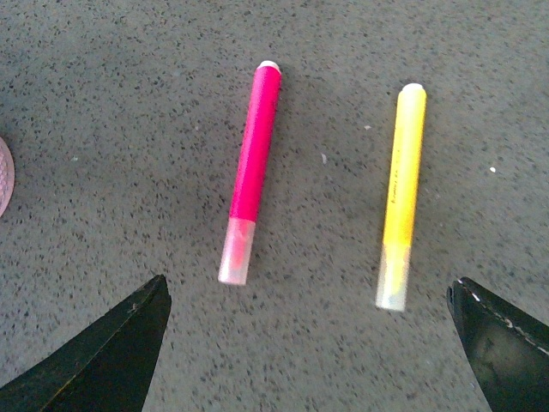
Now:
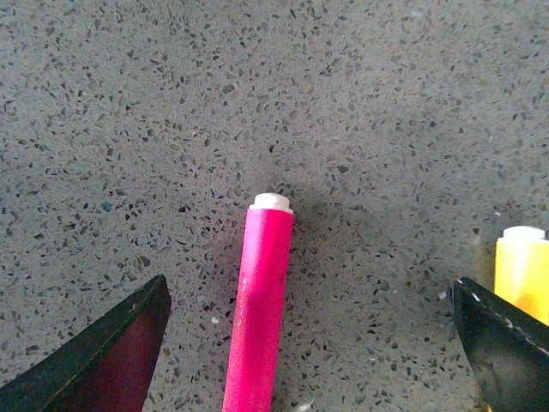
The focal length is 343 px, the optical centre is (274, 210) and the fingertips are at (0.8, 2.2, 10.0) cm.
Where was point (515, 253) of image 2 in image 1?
[406, 100]
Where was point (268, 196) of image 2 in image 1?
[269, 62]
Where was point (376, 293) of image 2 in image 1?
[328, 124]
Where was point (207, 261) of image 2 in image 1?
[231, 103]
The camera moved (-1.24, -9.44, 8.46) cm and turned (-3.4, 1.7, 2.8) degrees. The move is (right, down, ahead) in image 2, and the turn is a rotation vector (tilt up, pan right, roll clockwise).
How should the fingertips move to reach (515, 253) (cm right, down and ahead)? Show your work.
Match in image 1: (406, 100)
Lens distortion: small
Without the rotation = (406, 100) rotated by (3.4, -1.7, -2.8) degrees = (391, 72)
Disparity in y = 72 − 253 = -181 px
Pixels from centre = 72 − 210 = -138 px
Depth = (focal length × move down − pixels from centre × move ahead) ÷ disparity = (343 × (-9.44) − (-138) × 8.46) ÷ (-181) = (-3237.92 − (-1167.48)) ÷ (-181) = -2070.44 ÷ (-181) = 11.4 cm
Right of the camera = (x − centre x) × depth ÷ focal length = (515 − 274) × 11.4 ÷ 343 = 8.0 cm
Down from the camera = (y − centre y) × depth ÷ focal length = (253 − 210) × 11.4 ÷ 343 = 1.4 cm
Offset = (right, down, depth) − fingertips = (8.0, 1.4, 11.4) − (0.8, 2.2, 10.0) = (7.2, -0.8, 1.4) cm
If I closed now, would that point be between the fingertips? no
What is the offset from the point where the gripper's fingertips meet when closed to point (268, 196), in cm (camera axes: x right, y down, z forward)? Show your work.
Match in image 1: (269, 62)
Lens distortion: small
Without the rotation = (269, 62) rotated by (3.4, -1.7, -2.8) degrees = (251, 38)
Disparity in y = 38 − 196 = -158 px
Pixels from centre = 38 − 210 = -172 px
Depth = (focal length × move down − pixels from centre × move ahead) ÷ disparity = (343 × (-9.44) − (-172) × 8.46) ÷ (-158) = (-3237.92 − (-1455.12)) ÷ (-158) = -1782.8 ÷ (-158) = 11.3 cm
Right of the camera = (x − centre x) × depth ÷ focal length = (268 − 274) × 11.3 ÷ 343 = -0.2 cm
Down from the camera = (y − centre y) × depth ÷ focal length = (196 − 210) × 11.3 ÷ 343 = -0.5 cm
Offset = (right, down, depth) − fingertips = (-0.2, -0.5, 11.3) − (0.8, 2.2, 10.0) = (-1.0, -2.7, 1.3) cm
If I closed now, would that point be between the fingertips? no
